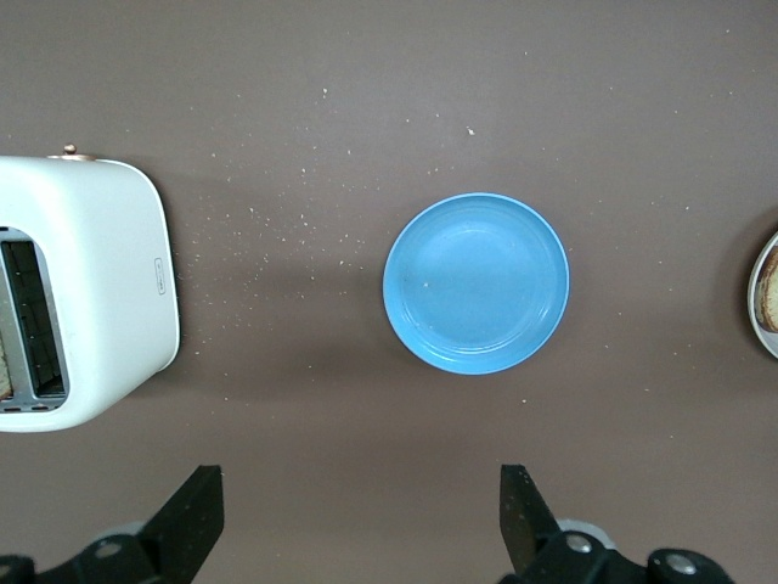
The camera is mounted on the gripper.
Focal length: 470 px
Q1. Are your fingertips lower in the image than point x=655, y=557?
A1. No.

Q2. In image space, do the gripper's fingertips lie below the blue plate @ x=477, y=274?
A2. Yes.

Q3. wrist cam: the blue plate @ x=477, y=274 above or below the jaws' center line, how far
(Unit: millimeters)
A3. Aligning the fingers with the blue plate, as seen in the wrist camera, takes a vertical move of 56 mm up.

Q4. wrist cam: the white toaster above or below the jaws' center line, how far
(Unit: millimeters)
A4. Aligning the fingers with the white toaster, as seen in the wrist camera, takes a vertical move of 53 mm up.

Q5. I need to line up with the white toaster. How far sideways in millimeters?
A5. Measured sideways from the fingers, the position of the white toaster is 230 mm left.

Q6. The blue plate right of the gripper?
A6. Yes

